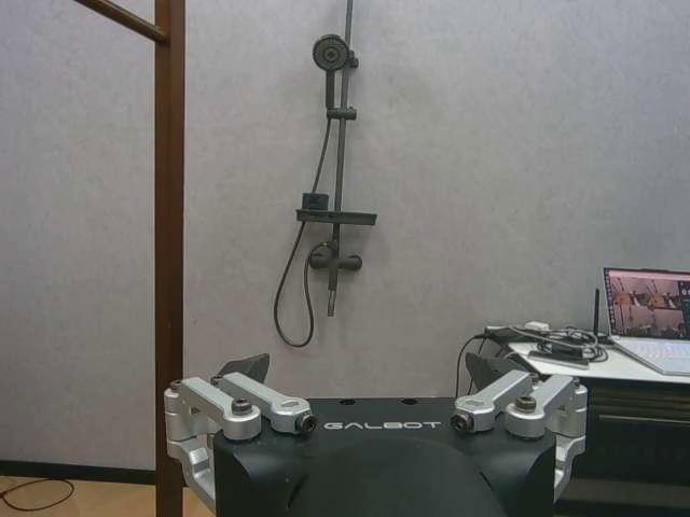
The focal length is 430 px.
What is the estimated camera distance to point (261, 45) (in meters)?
1.532

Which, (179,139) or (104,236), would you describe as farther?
(104,236)

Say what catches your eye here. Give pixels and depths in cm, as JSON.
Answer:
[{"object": "rack post", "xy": [169, 237], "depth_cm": 77.6}]

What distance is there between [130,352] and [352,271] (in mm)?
925

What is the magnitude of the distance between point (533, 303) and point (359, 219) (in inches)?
28.85

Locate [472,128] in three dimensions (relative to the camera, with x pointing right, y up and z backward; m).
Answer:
(0.458, 0.493, -1.538)

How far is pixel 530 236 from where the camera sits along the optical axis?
1.568 meters

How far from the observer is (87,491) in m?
1.646

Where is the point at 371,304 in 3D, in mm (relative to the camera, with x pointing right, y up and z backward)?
(93, -153, -1612)

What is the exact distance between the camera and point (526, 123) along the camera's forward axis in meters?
1.530

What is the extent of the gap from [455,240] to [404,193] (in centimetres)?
25.8

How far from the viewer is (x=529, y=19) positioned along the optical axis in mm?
1494

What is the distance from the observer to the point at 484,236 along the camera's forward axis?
1574 millimetres

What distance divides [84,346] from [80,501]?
0.580 metres

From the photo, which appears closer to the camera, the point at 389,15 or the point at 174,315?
the point at 174,315

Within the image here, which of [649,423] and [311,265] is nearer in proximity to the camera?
[649,423]

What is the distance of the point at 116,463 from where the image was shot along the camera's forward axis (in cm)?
170.4

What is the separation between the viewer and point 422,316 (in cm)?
161.0
